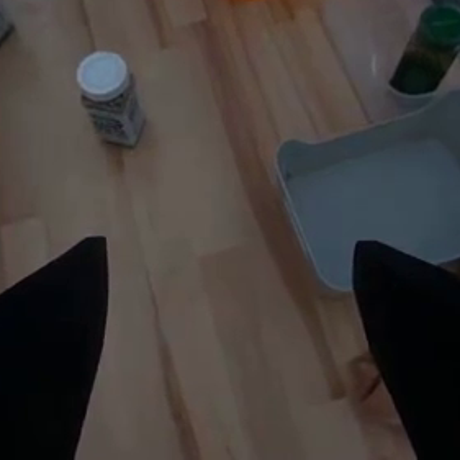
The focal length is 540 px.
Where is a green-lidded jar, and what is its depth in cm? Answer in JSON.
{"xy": [441, 35], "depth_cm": 45.9}
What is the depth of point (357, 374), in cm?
45.7
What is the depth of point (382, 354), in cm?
9.4
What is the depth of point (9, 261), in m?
0.521
